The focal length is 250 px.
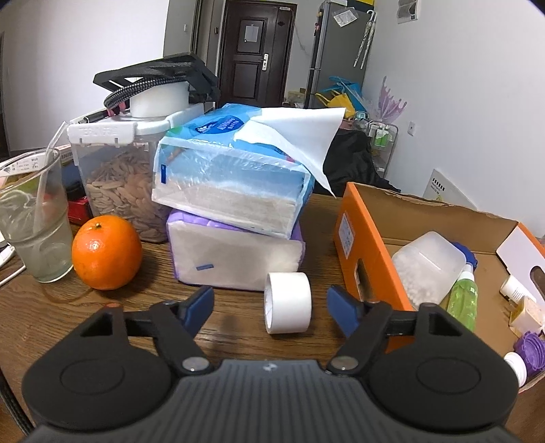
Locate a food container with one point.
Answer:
[116, 164]

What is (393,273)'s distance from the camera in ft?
0.47

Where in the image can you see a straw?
(41, 190)

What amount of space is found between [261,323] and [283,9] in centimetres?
465.1

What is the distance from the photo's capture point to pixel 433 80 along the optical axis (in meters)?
1.16

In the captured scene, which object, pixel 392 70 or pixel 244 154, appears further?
pixel 392 70

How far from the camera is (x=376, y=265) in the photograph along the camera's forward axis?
0.533 feet

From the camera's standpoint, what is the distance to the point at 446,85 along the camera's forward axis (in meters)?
1.04

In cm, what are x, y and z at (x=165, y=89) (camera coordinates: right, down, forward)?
(-9.1, -11.8, 18.2)

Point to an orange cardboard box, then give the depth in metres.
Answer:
(358, 239), 0.204 metres

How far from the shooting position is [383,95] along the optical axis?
188.1cm

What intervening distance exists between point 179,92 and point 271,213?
14.0 cm

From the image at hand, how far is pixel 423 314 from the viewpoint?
0.271 feet

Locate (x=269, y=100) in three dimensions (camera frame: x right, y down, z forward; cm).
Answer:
(-4.1, -220.3, 405.3)

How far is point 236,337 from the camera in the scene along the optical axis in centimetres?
17.3

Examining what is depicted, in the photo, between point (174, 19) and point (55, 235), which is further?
point (174, 19)

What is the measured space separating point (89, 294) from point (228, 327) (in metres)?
0.13

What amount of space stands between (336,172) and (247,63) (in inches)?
137.53

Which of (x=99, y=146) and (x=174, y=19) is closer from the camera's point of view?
(x=99, y=146)

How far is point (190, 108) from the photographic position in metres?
0.21

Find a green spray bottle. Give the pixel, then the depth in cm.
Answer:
(462, 300), 18.5 cm
